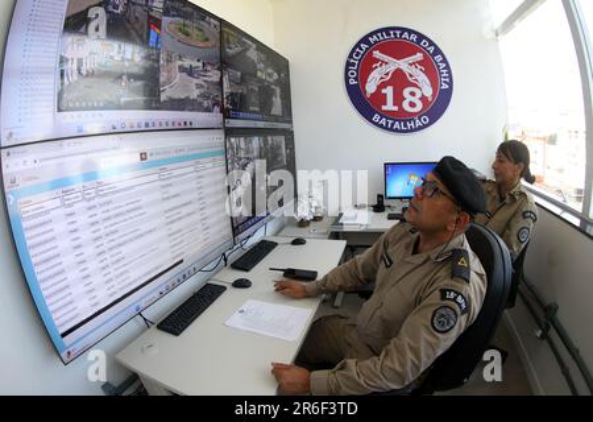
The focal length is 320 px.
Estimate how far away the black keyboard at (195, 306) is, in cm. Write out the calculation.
Endpoints: (164, 332), (221, 284)
Real size: about 33.1 cm
Apparent size = sqrt((221 - 164)^2 + (332 - 284)^2) = 75 px
Depth = focal length * real size / apparent size = 320 * 33.1 / 75 = 141.2 cm
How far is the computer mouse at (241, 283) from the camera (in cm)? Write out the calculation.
Endpoints: (231, 284), (251, 284)
Real size: about 10.6 cm
Apparent size = 251 - 231 = 20 px
Depth = focal length * real size / apparent size = 320 * 10.6 / 20 = 169.6 cm
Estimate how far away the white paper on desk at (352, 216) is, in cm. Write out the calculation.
Endpoints: (339, 220), (369, 219)
Real size: about 26.8 cm
Apparent size = sqrt((369 - 339)^2 + (220 - 219)^2) = 30 px
Depth = focal length * real size / apparent size = 320 * 26.8 / 30 = 285.9 cm
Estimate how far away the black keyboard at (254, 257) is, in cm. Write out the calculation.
Endpoints: (236, 270), (272, 240)
Real size: about 29.0 cm
Apparent size = sqrt((272 - 236)^2 + (270 - 240)^2) = 47 px
Depth = focal length * real size / apparent size = 320 * 29.0 / 47 = 197.4 cm
